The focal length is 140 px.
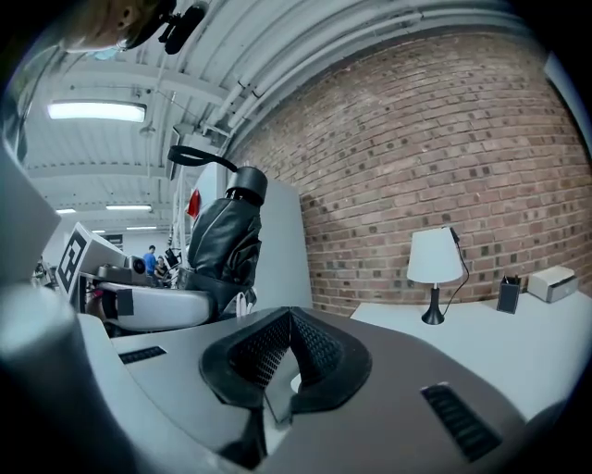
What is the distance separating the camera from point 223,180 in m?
0.51

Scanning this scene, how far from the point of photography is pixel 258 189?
0.14m

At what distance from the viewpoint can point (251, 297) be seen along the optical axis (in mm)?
119

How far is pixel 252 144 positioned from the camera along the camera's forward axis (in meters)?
1.38

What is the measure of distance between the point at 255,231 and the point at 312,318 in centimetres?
9.0

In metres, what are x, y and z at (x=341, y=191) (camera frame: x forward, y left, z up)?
(0.779, -0.283, 0.275)

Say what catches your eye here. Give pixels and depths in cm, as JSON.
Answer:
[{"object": "umbrella", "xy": [228, 242], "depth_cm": 11.3}]

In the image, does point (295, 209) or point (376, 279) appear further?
point (295, 209)

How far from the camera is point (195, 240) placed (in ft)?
0.37

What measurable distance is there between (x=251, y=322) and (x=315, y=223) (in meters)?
0.86

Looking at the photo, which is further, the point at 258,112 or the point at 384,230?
the point at 258,112

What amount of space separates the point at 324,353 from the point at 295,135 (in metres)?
1.27

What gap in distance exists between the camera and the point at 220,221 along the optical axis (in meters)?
0.11

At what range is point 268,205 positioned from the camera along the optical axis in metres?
0.69

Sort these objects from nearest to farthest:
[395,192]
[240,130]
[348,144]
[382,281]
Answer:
[395,192], [382,281], [348,144], [240,130]

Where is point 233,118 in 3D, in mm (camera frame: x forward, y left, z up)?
(1125, 633, 1254)

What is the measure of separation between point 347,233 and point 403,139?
23.91 inches

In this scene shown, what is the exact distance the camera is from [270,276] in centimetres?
64.0
